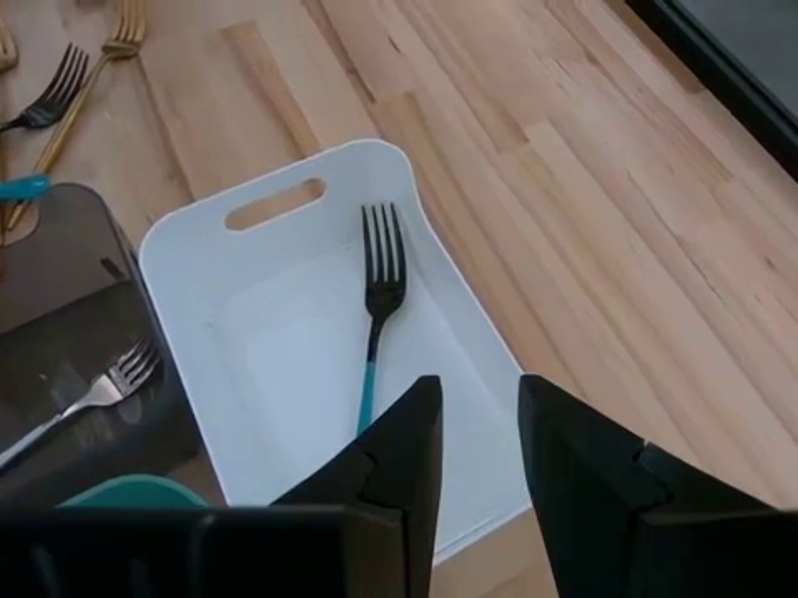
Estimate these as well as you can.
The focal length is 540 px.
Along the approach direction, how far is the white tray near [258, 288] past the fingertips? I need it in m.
0.217 m.
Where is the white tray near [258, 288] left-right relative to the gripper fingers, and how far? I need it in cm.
12.0 cm left.
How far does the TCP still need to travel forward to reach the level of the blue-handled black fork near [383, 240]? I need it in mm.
226 mm.
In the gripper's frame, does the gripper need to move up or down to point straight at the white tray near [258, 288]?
Down.
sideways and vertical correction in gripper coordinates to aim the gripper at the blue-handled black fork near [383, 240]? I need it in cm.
4.4 cm left, 2.4 cm down.
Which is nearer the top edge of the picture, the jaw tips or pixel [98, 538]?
The jaw tips.
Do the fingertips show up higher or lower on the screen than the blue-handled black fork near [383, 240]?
Lower.
